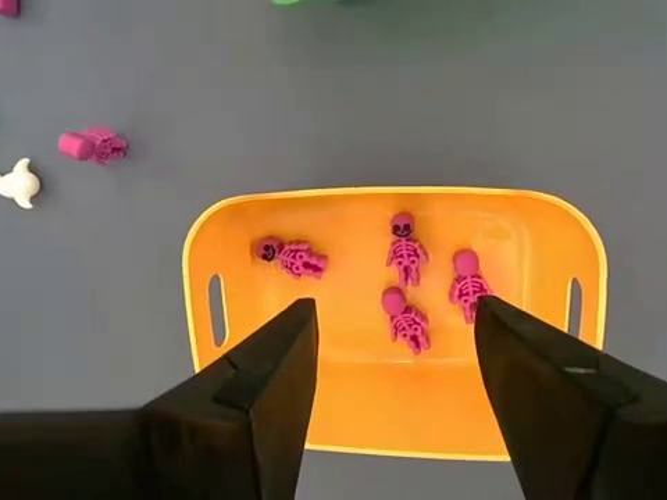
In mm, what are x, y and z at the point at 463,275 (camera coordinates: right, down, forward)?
(60, 12, 206)

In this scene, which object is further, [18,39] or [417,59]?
[18,39]

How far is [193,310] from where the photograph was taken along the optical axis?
18.2cm

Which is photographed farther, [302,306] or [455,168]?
[455,168]

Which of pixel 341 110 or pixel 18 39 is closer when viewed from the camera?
pixel 341 110

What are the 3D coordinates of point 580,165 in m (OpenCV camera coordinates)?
(0.109, -0.037, 0.194)

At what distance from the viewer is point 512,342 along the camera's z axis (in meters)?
0.084

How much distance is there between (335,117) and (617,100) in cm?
12.2

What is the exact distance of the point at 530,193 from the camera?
0.151m

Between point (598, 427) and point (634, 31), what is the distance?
18.6cm

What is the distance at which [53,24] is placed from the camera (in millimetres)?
226

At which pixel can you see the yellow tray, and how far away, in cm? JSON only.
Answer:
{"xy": [368, 204], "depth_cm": 21.1}

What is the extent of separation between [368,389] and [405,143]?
117 millimetres

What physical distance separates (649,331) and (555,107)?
0.373ft

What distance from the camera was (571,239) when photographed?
0.161 m

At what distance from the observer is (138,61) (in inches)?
8.74

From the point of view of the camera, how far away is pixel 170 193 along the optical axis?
0.773 ft

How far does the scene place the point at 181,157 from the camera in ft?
0.753
